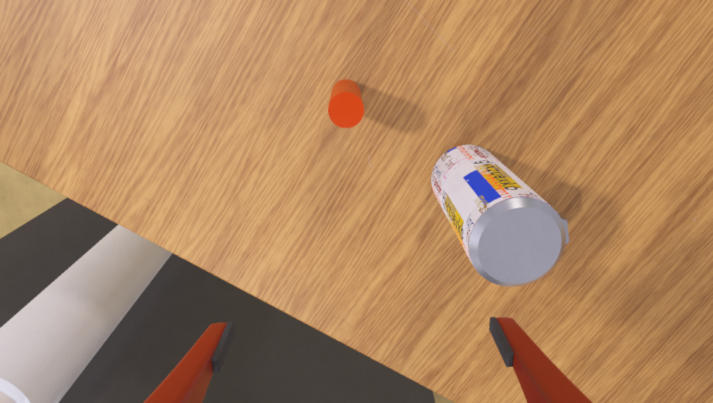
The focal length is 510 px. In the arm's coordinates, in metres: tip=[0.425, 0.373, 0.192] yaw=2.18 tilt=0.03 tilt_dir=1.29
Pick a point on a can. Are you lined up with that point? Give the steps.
Can: at (498, 217)
Where the gripper would land: (351, 140)
Offset right in the image ≈ 0.075 m
Offset up in the image ≈ -0.015 m
Image right, in the arm's axes = (cos(yaw), sin(yaw)) = (cos(2.18), sin(2.18)) = (-0.572, 0.820)
Image up, in the arm's axes = (-sin(yaw), cos(yaw)) = (-0.820, -0.572)
Move = offset right × image right + offset up × image up = 0.075 × (-0.572, 0.820) + (-0.015) × (-0.820, -0.572) = (-0.031, 0.070) m
New position = tip + move = (0.425, 0.373) + (-0.031, 0.070) = (0.394, 0.443) m
Length of the move = √((-0.031)² + 0.070²) = 0.077 m
Lined up (within 0.02 m)? 0.077 ≥ 0.02, so no
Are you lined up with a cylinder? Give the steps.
Cylinder: at (345, 104)
Where the gripper would land: (351, 140)
Offset right in the image ≈ -0.003 m
Offset up in the image ≈ 0.038 m
Image right, in the arm's axes = (cos(yaw), sin(yaw)) = (cos(2.18), sin(2.18)) = (-0.572, 0.820)
Image up, in the arm's axes = (-sin(yaw), cos(yaw)) = (-0.820, -0.572)
Move = offset right × image right + offset up × image up = -0.003 × (-0.572, 0.820) + 0.038 × (-0.820, -0.572) = (-0.029, -0.024) m
New position = tip + move = (0.425, 0.373) + (-0.029, -0.024) = (0.396, 0.349) m
Length of the move = √((-0.029)² + (-0.024)²) = 0.038 m
Lined up (within 0.02 m)? 0.038 ≥ 0.02, so no
